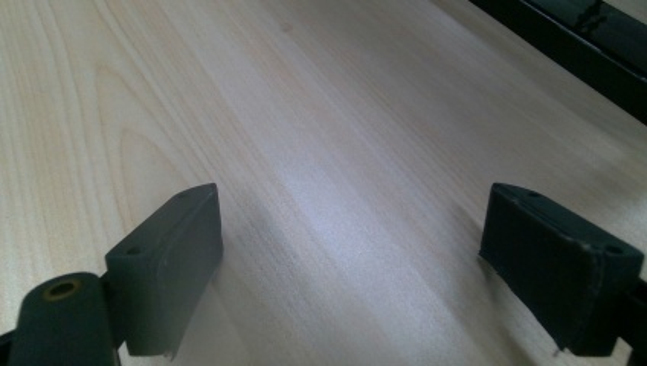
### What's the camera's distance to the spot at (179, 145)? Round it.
12 cm

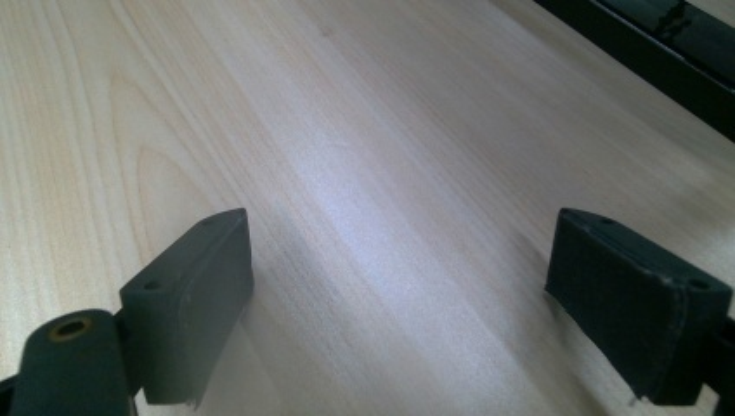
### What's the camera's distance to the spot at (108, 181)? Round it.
12 cm

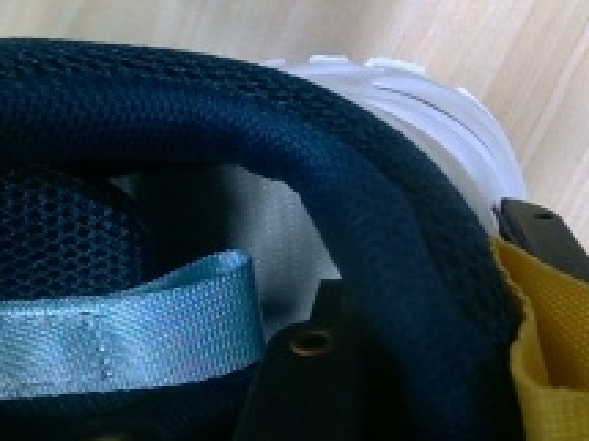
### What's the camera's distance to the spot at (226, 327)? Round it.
10 cm

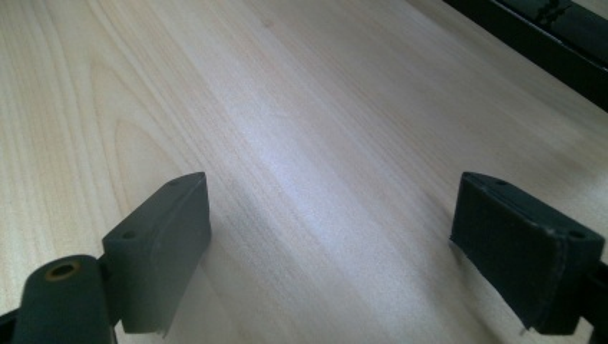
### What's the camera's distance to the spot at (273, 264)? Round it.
10 cm

